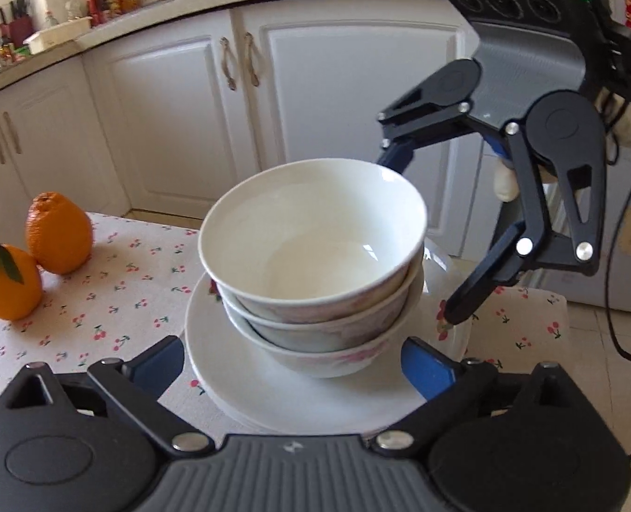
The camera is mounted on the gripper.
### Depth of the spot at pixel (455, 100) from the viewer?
The depth is 18 cm.

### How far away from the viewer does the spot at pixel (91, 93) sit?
It's about 93 cm away.

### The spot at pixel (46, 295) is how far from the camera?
The camera is 29 cm from the spot at pixel (46, 295).

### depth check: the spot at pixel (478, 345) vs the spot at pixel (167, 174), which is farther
The spot at pixel (167, 174) lies farther out.

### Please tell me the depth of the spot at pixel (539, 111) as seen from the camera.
Around 13 cm.

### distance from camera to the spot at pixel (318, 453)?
That's 5 cm.

